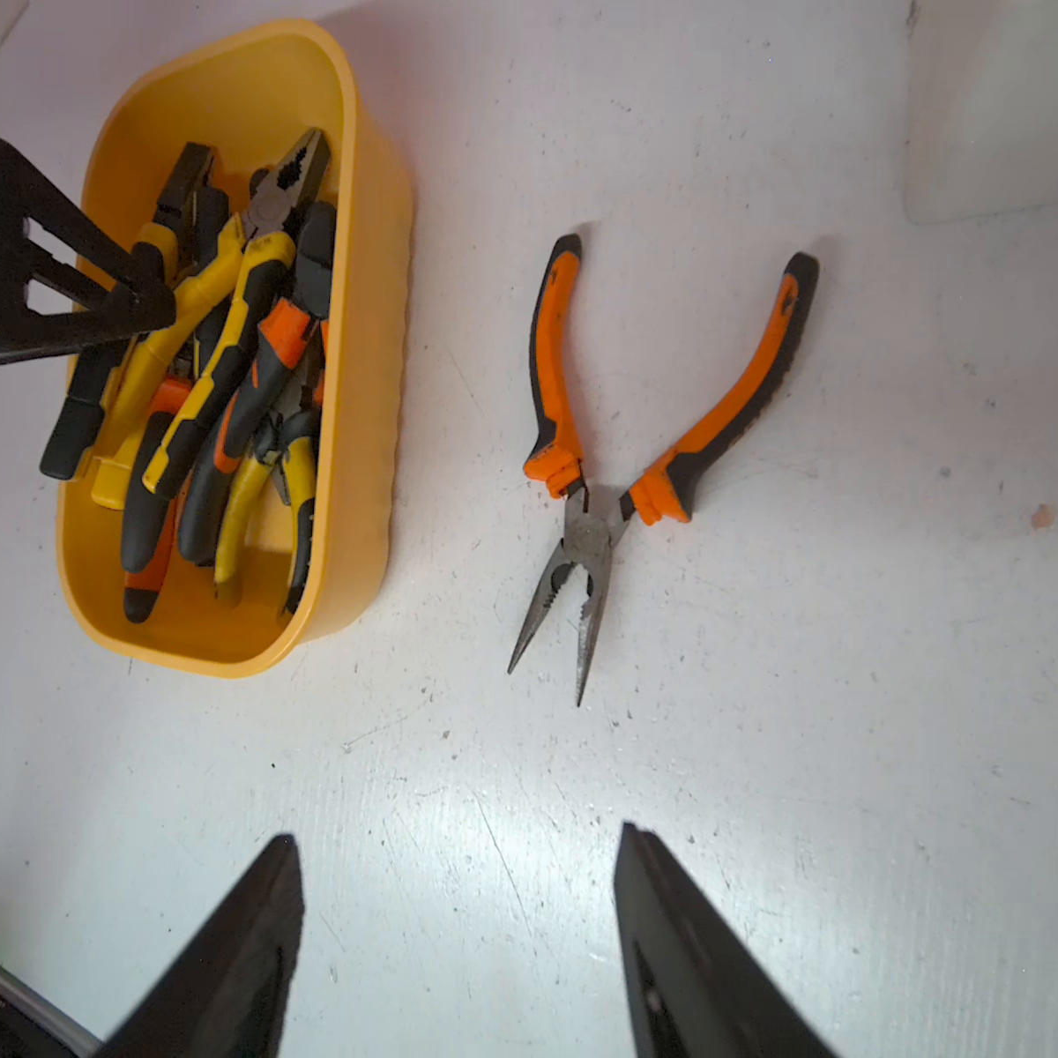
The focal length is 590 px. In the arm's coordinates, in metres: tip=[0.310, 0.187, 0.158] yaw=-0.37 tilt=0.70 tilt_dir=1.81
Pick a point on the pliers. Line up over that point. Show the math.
Pliers: at (237, 368)
Going straight down, the gripper lands at: (646, 704)
Gap right in the image ~ -0.165 m
Gap up in the image ~ 0.131 m
Image right, in the arm's axes = (cos(yaw), sin(yaw)) = (cos(-0.37), sin(-0.37)) = (0.932, -0.362)
Image up, in the arm's axes = (-sin(yaw), cos(yaw)) = (0.362, 0.932)
Move = gap right * image right + gap up * image up = -0.165 * (0.932, -0.362) + 0.131 * (0.362, 0.932) = (-0.106, 0.182) m
Target = tip + move = (0.310, 0.187) + (-0.106, 0.182) = (0.204, 0.369) m
Length of the move = sqrt((-0.106)**2 + 0.182**2) = 0.211 m
Lined up before moving (within 0.02 m)? 0.211 >= 0.02, so no
